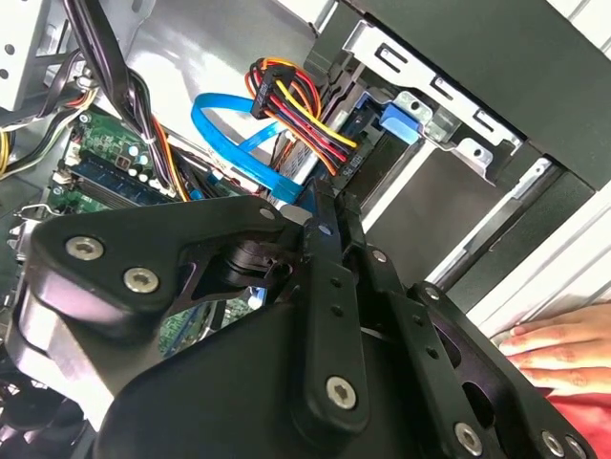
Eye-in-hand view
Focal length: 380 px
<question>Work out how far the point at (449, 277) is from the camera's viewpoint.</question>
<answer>181 mm</answer>
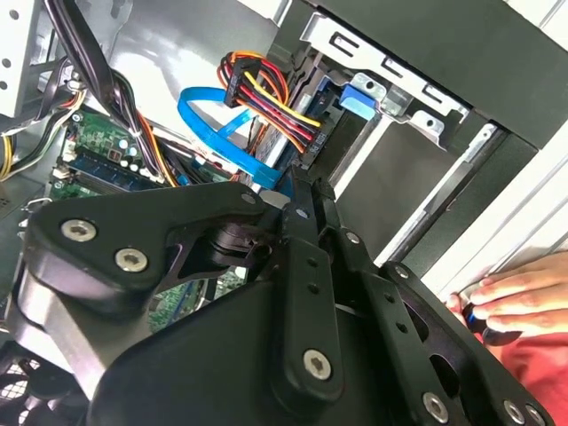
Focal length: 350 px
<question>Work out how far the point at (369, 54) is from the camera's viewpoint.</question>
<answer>144 mm</answer>
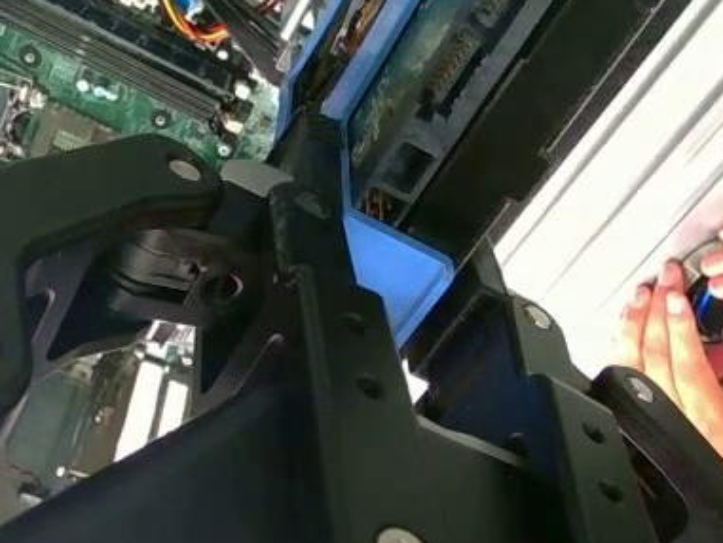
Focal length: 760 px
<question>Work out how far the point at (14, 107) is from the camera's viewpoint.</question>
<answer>397 mm</answer>
